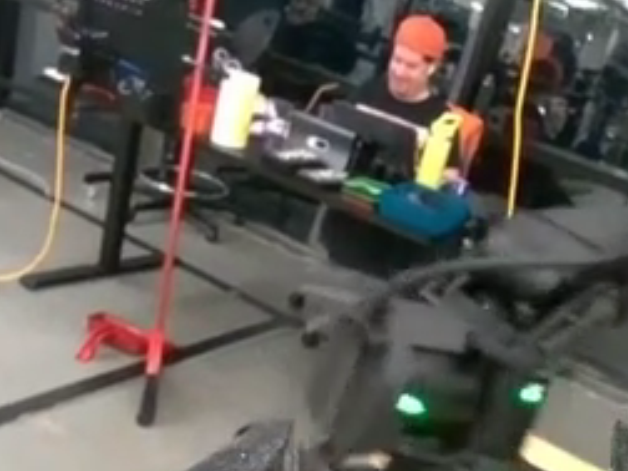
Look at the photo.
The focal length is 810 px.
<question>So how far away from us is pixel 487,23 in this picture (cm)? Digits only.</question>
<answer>347</answer>
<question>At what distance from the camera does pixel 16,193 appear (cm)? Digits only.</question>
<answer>377</answer>
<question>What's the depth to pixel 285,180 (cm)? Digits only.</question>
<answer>240</answer>
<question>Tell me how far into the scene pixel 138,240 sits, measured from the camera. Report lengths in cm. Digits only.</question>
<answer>360</answer>
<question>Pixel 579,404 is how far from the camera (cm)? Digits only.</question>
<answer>328</answer>
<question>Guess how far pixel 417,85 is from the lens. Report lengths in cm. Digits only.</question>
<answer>304</answer>
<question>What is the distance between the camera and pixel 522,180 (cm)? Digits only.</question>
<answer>366</answer>
